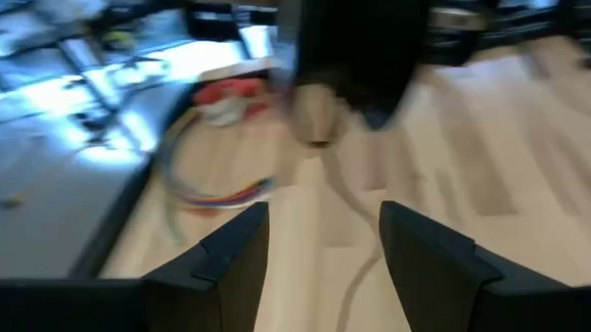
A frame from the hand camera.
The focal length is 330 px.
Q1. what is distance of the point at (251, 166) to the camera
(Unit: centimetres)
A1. roughly 54.4cm

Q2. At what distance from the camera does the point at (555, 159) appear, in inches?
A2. roughly 15.4in

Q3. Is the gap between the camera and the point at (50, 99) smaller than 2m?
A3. no

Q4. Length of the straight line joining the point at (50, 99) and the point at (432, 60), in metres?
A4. roughly 4.395m

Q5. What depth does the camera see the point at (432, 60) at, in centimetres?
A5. roughly 21.4cm

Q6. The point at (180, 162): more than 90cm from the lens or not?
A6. no

